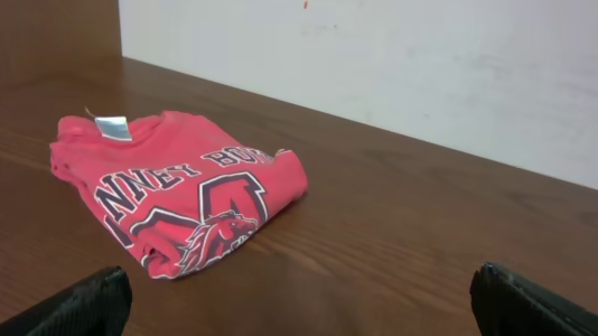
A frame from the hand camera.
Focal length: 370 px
<question>Looking at this photo, is the spot at (x=545, y=282) or the spot at (x=526, y=82) farther from where the picture was taken?</question>
<answer>The spot at (x=526, y=82)</answer>
<question>what is distance of the spot at (x=141, y=298) to the camera
Measure in centimeters. No need to be exact.</question>
<answer>About 29 cm</answer>
<question>What's the camera's distance to the spot at (x=372, y=259), in centimeters? No need to be exact.</question>
<answer>About 36 cm</answer>
